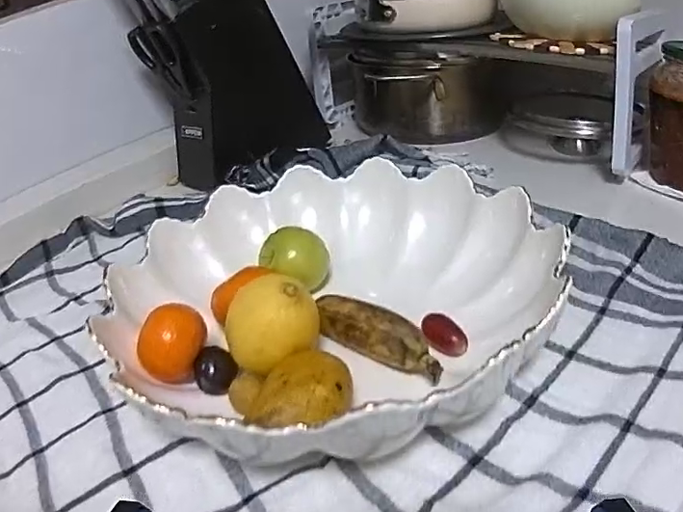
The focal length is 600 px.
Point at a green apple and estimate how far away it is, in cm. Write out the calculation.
Position in the image: (294, 254)
Edge pixels: (266, 239), (330, 270)
Span in the image = √((330 - 266)² + (270 - 239)²) = 71 px
Real span ≈ 4.9 cm
Depth = focal length × real span / span in the image = 600 × 4.9 / 71 = 41.4 cm
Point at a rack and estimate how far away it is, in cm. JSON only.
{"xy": [640, 89], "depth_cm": 49.6}
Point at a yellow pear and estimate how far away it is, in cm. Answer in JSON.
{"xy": [305, 389], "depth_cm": 27.5}
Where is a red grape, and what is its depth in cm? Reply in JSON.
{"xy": [445, 333], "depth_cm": 34.4}
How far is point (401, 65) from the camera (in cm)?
62.9
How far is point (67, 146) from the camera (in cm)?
57.3
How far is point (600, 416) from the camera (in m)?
0.307
